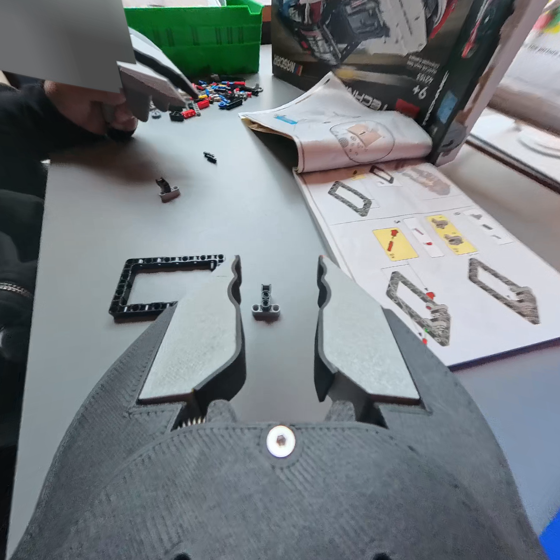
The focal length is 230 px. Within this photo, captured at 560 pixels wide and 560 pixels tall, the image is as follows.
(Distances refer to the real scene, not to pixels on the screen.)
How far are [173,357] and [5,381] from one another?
20.9cm

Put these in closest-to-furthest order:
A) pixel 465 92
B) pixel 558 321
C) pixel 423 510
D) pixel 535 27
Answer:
pixel 423 510 < pixel 558 321 < pixel 465 92 < pixel 535 27

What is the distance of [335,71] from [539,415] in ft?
1.738

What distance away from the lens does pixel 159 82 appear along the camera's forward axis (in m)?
0.253

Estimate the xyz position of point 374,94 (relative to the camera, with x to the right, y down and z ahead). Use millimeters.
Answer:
(152, -298, 377)

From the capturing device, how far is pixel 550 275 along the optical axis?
217 millimetres

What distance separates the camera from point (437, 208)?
0.270m

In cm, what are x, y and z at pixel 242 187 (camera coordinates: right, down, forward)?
(-4.7, -11.4, 29.1)

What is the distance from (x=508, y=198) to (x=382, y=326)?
1.137 feet

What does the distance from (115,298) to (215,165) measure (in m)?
0.217

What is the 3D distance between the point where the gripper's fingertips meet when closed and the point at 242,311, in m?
0.065

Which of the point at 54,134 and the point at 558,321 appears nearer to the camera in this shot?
the point at 558,321

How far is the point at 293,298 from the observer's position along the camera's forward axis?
0.202m

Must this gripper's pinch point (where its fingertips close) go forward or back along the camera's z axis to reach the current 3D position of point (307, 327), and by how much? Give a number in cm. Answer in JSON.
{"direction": "forward", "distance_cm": 3.4}

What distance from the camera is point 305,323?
189mm

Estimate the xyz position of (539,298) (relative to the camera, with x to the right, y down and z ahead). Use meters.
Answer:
(0.223, 0.016, 0.202)

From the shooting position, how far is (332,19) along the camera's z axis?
14.88 inches

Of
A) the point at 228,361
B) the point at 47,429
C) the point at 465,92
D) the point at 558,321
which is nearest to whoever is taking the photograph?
the point at 228,361

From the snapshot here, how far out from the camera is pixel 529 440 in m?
0.147

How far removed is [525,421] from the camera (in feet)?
0.502

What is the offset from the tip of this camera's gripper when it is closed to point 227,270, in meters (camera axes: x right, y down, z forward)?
(-0.026, 0.009, -0.035)

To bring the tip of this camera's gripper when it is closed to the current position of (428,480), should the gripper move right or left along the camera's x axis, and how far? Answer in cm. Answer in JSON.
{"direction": "right", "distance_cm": 2.9}

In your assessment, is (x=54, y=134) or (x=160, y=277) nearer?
(x=160, y=277)

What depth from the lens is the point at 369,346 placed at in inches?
3.02

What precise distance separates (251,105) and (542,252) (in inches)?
18.88

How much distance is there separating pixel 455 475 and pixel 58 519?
3.00 inches

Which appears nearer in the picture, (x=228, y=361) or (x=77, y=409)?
(x=228, y=361)
